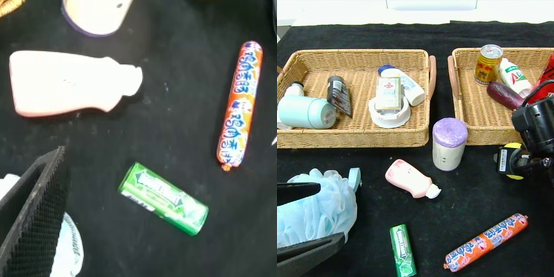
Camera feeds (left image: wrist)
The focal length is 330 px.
true width of the orange sausage at [239, 103] (millimeters) ... 29
the green gum pack at [163, 197] breadth (millimeters) ... 28
the green gum pack at [163, 197] longest dimension (millimeters) ... 82
the green gum pack at [163, 197] / the orange sausage at [239, 103] distance (millimeters) ... 138
farther one between the green gum pack at [163, 197] and the orange sausage at [239, 103] ... orange sausage
